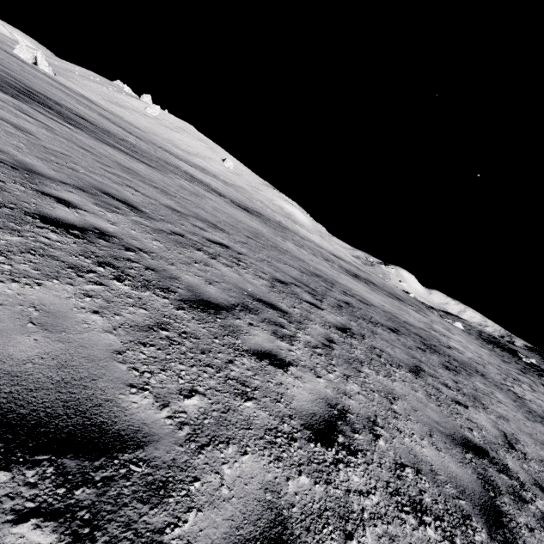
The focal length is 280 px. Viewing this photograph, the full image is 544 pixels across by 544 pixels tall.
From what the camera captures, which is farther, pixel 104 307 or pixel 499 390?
pixel 499 390

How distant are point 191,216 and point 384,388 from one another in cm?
746

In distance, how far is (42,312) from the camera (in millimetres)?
2173

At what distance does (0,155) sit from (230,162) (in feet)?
264

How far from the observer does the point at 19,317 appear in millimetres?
2015

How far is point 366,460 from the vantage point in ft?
8.93

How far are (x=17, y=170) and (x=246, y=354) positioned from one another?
4853mm

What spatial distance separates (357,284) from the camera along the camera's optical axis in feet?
68.7

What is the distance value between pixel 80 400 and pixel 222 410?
3.36ft

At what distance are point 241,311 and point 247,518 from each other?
2880 millimetres

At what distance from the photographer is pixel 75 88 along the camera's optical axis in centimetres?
5383

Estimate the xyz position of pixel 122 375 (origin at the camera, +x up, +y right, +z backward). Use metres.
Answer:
(-0.77, -1.12, -2.05)

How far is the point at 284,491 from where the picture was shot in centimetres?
192

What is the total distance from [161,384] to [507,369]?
38.8 m

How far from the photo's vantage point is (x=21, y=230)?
304 centimetres

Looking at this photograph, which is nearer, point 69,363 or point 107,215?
point 69,363

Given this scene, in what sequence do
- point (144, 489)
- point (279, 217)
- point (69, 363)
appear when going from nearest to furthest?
1. point (144, 489)
2. point (69, 363)
3. point (279, 217)

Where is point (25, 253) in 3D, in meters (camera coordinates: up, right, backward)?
(0.19, -2.43, -2.72)

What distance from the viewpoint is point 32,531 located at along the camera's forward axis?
113 cm

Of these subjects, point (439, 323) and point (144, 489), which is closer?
point (144, 489)

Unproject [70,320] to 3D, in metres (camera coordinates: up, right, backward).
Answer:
(-0.40, -1.64, -2.25)

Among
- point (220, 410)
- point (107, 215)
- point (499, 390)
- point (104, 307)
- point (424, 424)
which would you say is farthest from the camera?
point (499, 390)

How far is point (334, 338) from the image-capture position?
19.0ft
